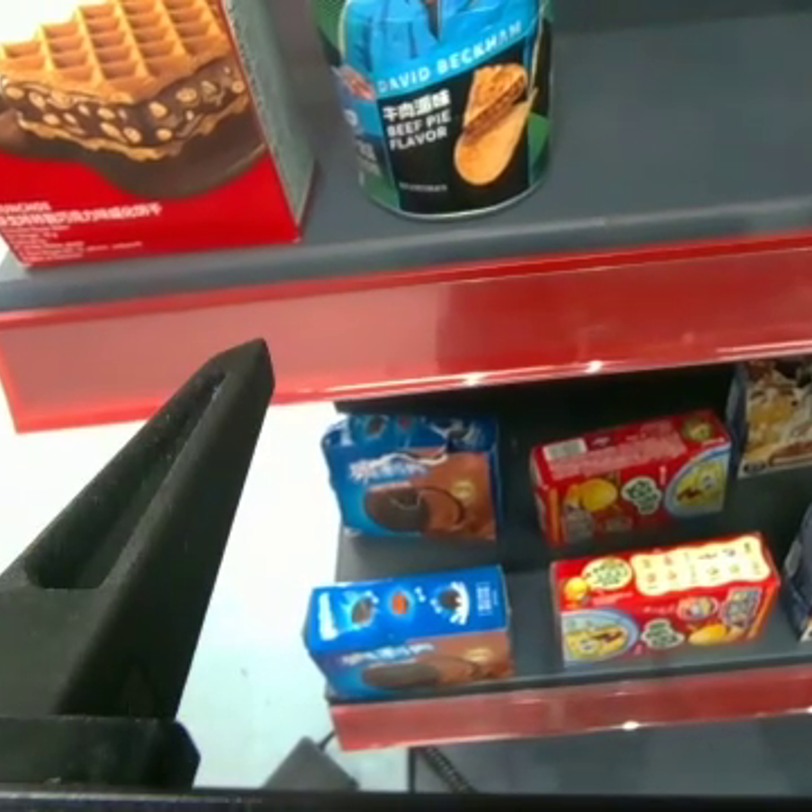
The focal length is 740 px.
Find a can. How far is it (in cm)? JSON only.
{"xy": [438, 59], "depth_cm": 20.7}
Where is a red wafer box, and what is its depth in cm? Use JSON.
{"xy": [102, 113], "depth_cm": 20.6}
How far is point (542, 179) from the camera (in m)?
0.25
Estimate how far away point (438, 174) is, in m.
0.23
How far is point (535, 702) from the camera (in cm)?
54.1
